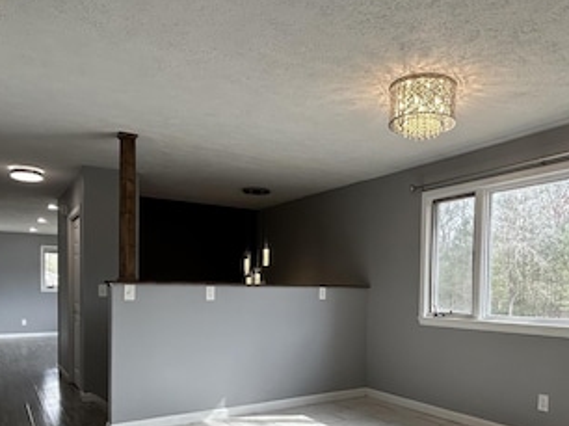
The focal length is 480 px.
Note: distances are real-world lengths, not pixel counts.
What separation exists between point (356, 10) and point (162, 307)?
9.20 ft

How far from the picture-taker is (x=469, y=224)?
4233mm

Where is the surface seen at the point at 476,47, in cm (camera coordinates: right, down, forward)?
(99, -80, 255)

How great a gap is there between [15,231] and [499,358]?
36.7 ft

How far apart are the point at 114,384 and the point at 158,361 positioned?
14.8 inches

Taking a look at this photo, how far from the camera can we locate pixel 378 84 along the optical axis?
10.0 ft

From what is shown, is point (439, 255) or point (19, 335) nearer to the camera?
point (439, 255)

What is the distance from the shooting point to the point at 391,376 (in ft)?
15.5

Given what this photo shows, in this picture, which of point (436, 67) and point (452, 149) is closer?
point (436, 67)

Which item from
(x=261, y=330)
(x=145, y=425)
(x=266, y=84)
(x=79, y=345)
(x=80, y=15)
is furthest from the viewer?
(x=79, y=345)

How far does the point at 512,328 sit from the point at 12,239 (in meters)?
11.6

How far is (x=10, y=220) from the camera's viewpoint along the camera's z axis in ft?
32.4

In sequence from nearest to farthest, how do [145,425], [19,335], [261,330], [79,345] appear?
[145,425] < [261,330] < [79,345] < [19,335]

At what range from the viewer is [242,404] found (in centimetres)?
434

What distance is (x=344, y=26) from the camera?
2.46m

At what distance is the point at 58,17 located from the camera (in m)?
2.57

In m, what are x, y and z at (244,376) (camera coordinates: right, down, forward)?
(-0.36, 1.56, 4.39)

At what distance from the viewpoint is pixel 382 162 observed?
4829mm

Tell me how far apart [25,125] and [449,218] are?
142 inches

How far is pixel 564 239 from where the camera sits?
11.3ft

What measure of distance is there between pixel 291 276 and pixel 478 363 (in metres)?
3.31

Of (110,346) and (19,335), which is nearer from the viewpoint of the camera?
(110,346)

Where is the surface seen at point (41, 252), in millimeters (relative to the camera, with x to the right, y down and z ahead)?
(-5633, 1076, 12106)
